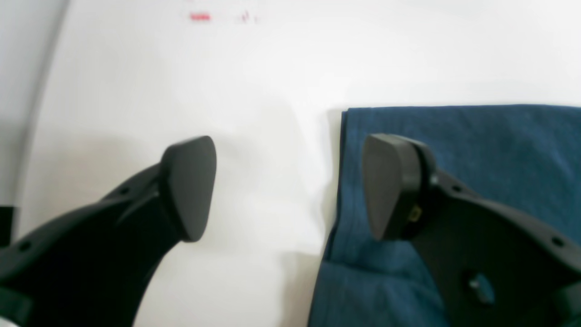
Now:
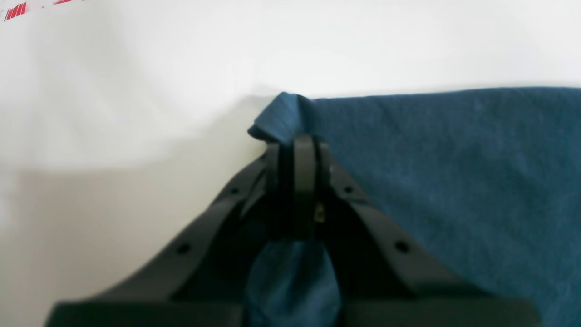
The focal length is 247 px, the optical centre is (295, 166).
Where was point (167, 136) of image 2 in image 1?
[292, 111]
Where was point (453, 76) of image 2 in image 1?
[496, 84]
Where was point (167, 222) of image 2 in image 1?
[285, 167]
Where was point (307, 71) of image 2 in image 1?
[391, 76]
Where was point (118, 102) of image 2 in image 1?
[262, 88]
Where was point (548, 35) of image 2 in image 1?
[568, 61]
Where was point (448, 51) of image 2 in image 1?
[493, 68]
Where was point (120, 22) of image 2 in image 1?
[270, 40]
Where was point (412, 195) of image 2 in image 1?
[462, 160]
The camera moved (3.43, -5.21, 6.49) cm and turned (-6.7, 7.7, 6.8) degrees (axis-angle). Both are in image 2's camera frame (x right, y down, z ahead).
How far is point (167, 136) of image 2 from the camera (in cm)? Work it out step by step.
In image 1: (292, 111)
Lens distortion: small
Without the rotation = (292, 111) rotated by (6.7, -7.7, -6.8) degrees = (249, 82)
Parallax in x = 249 - 167 = 82 px
Pixels from centre = 249 - 295 = -46 px
Depth = (focal length * move right - pixels from centre * move ahead) / parallax = (247 * 3.43 - (-46) * 6.49) / 82 = (847.21 - (-298.54)) / 82 = 1145.75 / 82 = 14.0 cm
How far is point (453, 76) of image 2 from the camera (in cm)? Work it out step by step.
In image 1: (496, 84)
Lens distortion: small
Without the rotation = (496, 84) rotated by (6.7, -7.7, -6.8) degrees = (442, 39)
Parallax in y = 39 - 76 = -37 px
Pixels from centre = 39 - 166 = -127 px
Depth = (focal length * move down - pixels from centre * move ahead) / parallax = (247 * (-5.21) - (-127) * 6.49) / (-37) = (-1286.87 - (-824.23)) / (-37) = -462.64 / (-37) = 12.5 cm
